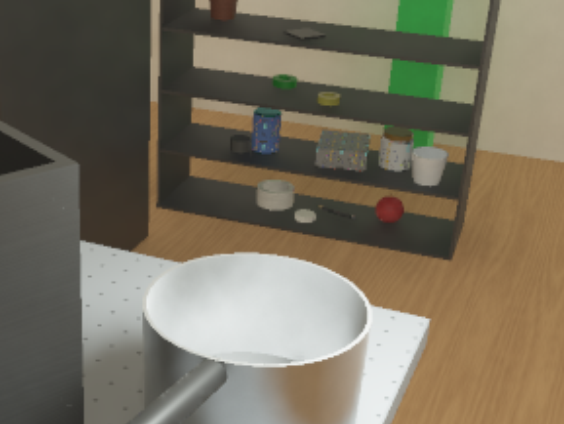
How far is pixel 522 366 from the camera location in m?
2.187

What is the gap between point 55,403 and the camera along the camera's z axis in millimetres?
716

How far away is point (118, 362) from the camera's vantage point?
84.7 centimetres

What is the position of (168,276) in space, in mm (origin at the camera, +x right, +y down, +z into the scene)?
(-89, 50, 800)

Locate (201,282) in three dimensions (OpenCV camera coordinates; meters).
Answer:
(-0.065, 0.057, 0.830)

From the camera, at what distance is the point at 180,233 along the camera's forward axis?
8.736 ft

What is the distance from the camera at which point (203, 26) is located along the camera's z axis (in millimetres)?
2630

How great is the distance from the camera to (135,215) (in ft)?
8.287

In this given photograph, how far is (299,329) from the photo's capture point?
33.53 inches

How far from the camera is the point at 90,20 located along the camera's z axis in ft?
6.963

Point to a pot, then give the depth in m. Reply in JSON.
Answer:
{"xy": [246, 399], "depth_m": 0.696}
